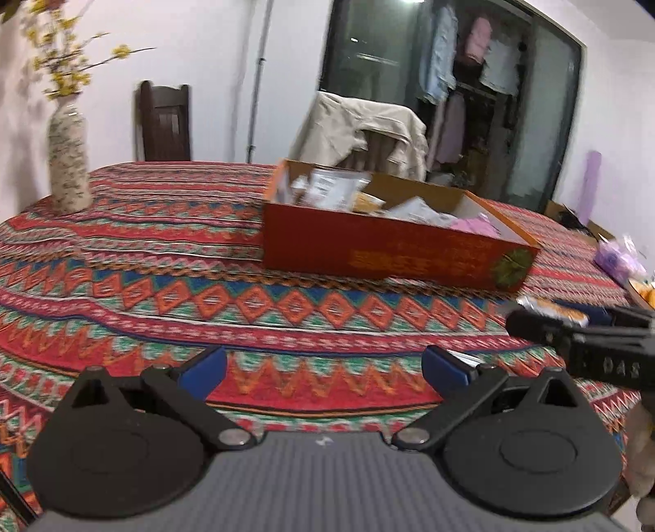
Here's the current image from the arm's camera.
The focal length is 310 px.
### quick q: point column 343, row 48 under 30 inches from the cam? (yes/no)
No.

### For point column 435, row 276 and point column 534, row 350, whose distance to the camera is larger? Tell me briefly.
Farther: point column 435, row 276

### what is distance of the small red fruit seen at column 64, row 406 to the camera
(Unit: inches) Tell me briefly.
I can't find the small red fruit in this picture.

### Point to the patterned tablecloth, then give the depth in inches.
column 163, row 286, 10.0 inches

